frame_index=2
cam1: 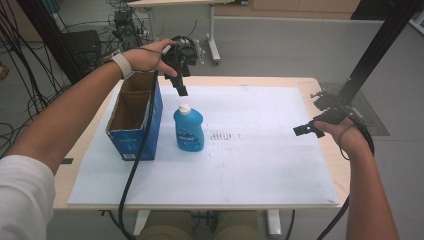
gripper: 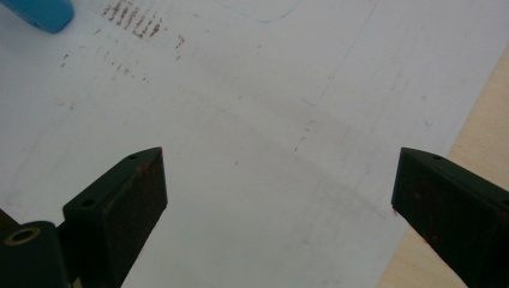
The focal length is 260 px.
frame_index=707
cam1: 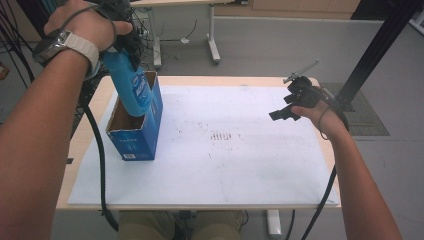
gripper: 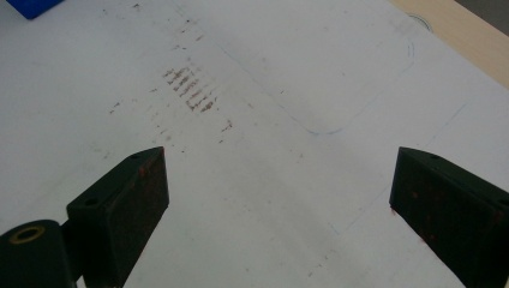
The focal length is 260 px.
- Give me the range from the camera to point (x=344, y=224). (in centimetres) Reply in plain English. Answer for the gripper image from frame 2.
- About 22.0 cm from the camera.
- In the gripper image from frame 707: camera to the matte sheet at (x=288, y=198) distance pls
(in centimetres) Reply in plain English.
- Around 24.5 cm.
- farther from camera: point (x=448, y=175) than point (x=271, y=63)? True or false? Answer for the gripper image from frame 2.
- False.
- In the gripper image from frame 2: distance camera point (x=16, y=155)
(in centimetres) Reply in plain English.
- 25.8 cm.
